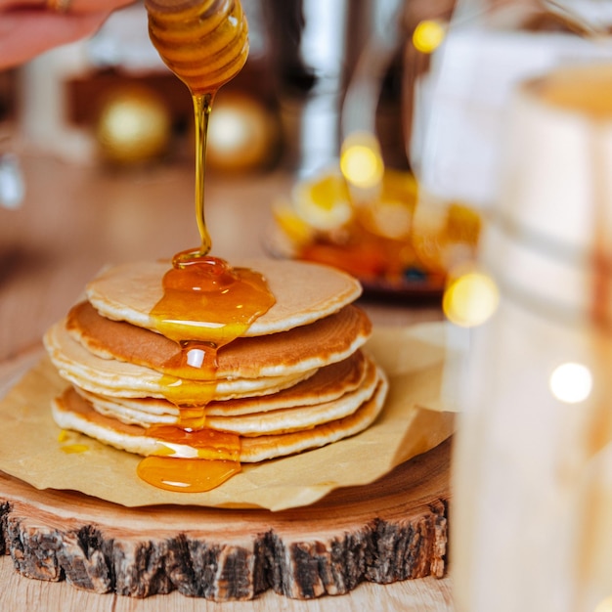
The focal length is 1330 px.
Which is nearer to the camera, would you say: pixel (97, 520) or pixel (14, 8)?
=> pixel (97, 520)
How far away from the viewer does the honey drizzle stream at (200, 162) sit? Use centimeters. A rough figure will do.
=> approx. 49 cm
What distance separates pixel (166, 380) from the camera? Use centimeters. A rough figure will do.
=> approx. 47 cm
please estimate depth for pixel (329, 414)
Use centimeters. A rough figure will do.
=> approx. 49 cm
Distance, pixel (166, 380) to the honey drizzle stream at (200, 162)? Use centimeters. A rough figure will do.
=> approx. 8 cm
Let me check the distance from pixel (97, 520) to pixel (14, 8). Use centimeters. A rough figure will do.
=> approx. 25 cm
